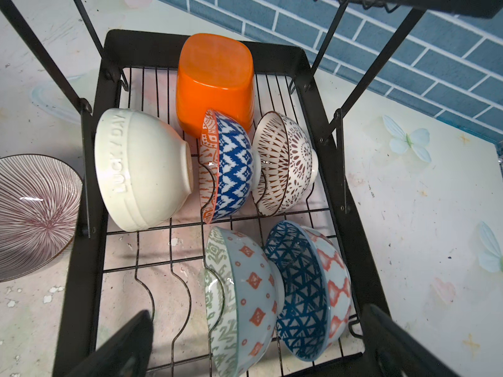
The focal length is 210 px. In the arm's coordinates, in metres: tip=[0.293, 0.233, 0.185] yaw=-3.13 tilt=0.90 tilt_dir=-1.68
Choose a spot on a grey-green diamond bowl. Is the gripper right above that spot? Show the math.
Grey-green diamond bowl: at (242, 300)
Spot straight below the gripper: (241, 312)
Offset right in the picture ≈ 0.000 m
Offset up in the picture ≈ 0.007 m
Picture right, in the arm's axes = (cos(yaw), sin(yaw)) = (cos(-3.13), sin(-3.13)) = (-1.000, -0.012)
Picture up, in the arm's axes = (-sin(yaw), cos(yaw)) = (0.012, -1.000)
Move = offset right * picture right + offset up * picture up = 0.000 * (-1.000, -0.012) + 0.007 * (0.012, -1.000) = (0.000, -0.007) m
Goal = tip + move = (0.293, 0.233) + (0.000, -0.007) = (0.293, 0.226) m
Length of the move = sqrt(0.000^2 + (-0.007)^2) = 0.007 m
Lined up (within 0.02 m)? 0.007 < 0.02, so yes
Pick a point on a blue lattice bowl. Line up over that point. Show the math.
Blue lattice bowl: at (307, 290)
Spot straight below the gripper: (241, 312)
Offset right in the picture ≈ 0.085 m
Offset up in the picture ≈ 0.017 m
Picture right, in the arm's axes = (cos(yaw), sin(yaw)) = (cos(-3.13), sin(-3.13)) = (-1.000, -0.012)
Picture up, in the arm's axes = (-sin(yaw), cos(yaw)) = (0.012, -1.000)
Move = offset right * picture right + offset up * picture up = 0.085 * (-1.000, -0.012) + 0.017 * (0.012, -1.000) = (-0.085, -0.018) m
Goal = tip + move = (0.293, 0.233) + (-0.085, -0.018) = (0.208, 0.215) m
Length of the move = sqrt((-0.085)^2 + (-0.018)^2) = 0.087 m
Lined up already (within 0.02 m)? 0.087 >= 0.02, so no
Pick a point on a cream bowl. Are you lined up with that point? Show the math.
Cream bowl: at (140, 170)
Spot straight below the gripper: (241, 312)
Offset right in the picture ≈ -0.084 m
Offset up in the picture ≈ 0.097 m
Picture right, in the arm's axes = (cos(yaw), sin(yaw)) = (cos(-3.13), sin(-3.13)) = (-1.000, -0.012)
Picture up, in the arm's axes = (-sin(yaw), cos(yaw)) = (0.012, -1.000)
Move = offset right * picture right + offset up * picture up = -0.084 * (-1.000, -0.012) + 0.097 * (0.012, -1.000) = (0.085, -0.096) m
Goal = tip + move = (0.293, 0.233) + (0.085, -0.096) = (0.378, 0.137) m
Length of the move = sqrt(0.085^2 + (-0.096)^2) = 0.128 m
Lined up (within 0.02 m)? 0.128 >= 0.02, so no
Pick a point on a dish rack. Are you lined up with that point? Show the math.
Dish rack: at (83, 294)
Spot straight below the gripper: (241, 312)
Offset right in the picture ≈ -0.134 m
Offset up in the picture ≈ 0.013 m
Picture right, in the arm's axes = (cos(yaw), sin(yaw)) = (cos(-3.13), sin(-3.13)) = (-1.000, -0.012)
Picture up, in the arm's axes = (-sin(yaw), cos(yaw)) = (0.012, -1.000)
Move = offset right * picture right + offset up * picture up = -0.134 * (-1.000, -0.012) + 0.013 * (0.012, -1.000) = (0.134, -0.011) m
Goal = tip + move = (0.293, 0.233) + (0.134, -0.011) = (0.427, 0.222) m
Length of the move = sqrt(0.134^2 + (-0.011)^2) = 0.134 m
Lined up (within 0.02 m)? 0.134 >= 0.02, so no
